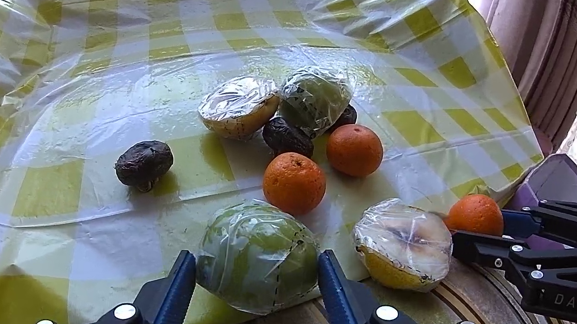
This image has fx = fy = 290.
Query: Does the wrapped green fruit at (258, 257) measure wider than 0.09 meters across? Return a boolean.
Result: false
Query: Estimate the distance between the camera and the wrapped green fruit at (258, 257). Use a full sentence.
Result: In camera coordinates, the wrapped green fruit at (258, 257) has a depth of 0.106 meters.
